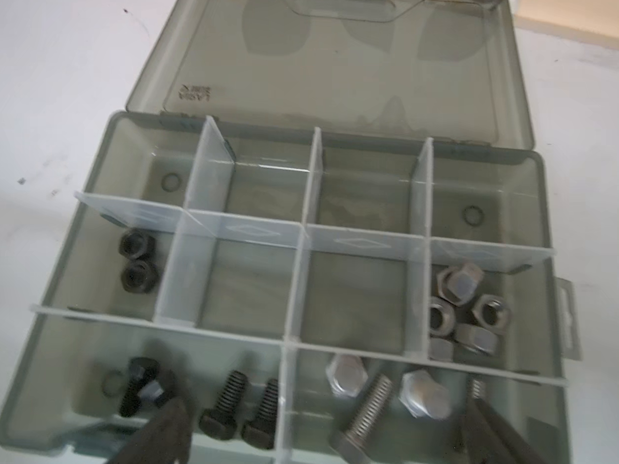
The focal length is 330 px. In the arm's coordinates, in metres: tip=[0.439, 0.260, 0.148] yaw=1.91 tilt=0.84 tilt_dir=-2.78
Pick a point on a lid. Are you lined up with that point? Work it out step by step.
Lid: at (294, 45)
Where the gripper would land if it went straight down: (328, 396)
Offset right in the picture ≈ -0.033 m
Offset up in the picture ≈ 0.282 m
Picture right, in the arm's axes = (cos(yaw), sin(yaw)) = (cos(1.91), sin(1.91)) = (-0.333, 0.943)
Picture up, in the arm's axes = (-sin(yaw), cos(yaw)) = (-0.943, -0.333)
Move = offset right × picture right + offset up × picture up = -0.033 × (-0.333, 0.943) + 0.282 × (-0.943, -0.333) = (-0.255, -0.125) m
Goal = tip + move = (0.439, 0.260) + (-0.255, -0.125) = (0.184, 0.135) m
Distance to move = √((-0.255)² + (-0.125)²) = 0.284 m
Lined up (within 0.02 m)? 0.284 ≥ 0.02, so no
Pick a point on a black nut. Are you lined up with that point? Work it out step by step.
Black nut: at (139, 245)
Where the gripper would land if it went straight down: (328, 396)
Offset right in the picture ≈ -0.140 m
Offset up in the picture ≈ 0.094 m
Picture right, in the arm's axes = (cos(yaw), sin(yaw)) = (cos(1.91), sin(1.91)) = (-0.333, 0.943)
Picture up, in the arm's axes = (-sin(yaw), cos(yaw)) = (-0.943, -0.333)
Move = offset right × picture right + offset up × picture up = -0.140 × (-0.333, 0.943) + 0.094 × (-0.943, -0.333) = (-0.042, -0.163) m
Goal = tip + move = (0.439, 0.260) + (-0.042, -0.163) = (0.397, 0.097) m
Distance to move = √((-0.042)² + (-0.163)²) = 0.168 m
Lined up (within 0.02 m)? 0.168 ≥ 0.02, so no
